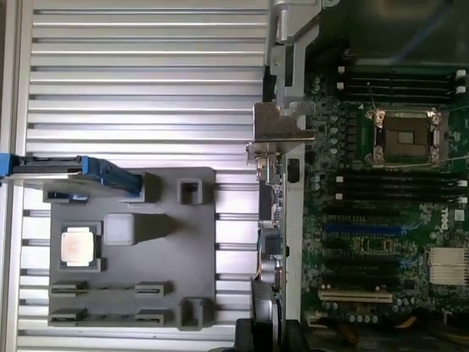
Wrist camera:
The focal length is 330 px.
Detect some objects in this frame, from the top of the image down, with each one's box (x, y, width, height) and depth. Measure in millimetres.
- black RAM slot: [341, 91, 113, 14], 409 mm
- metal CPU socket: [367, 108, 80, 58], 407 mm
- black RAM slot: [332, 176, 135, 12], 404 mm
- black RAM slot: [335, 181, 132, 11], 404 mm
- black RAM slot: [336, 192, 125, 12], 405 mm

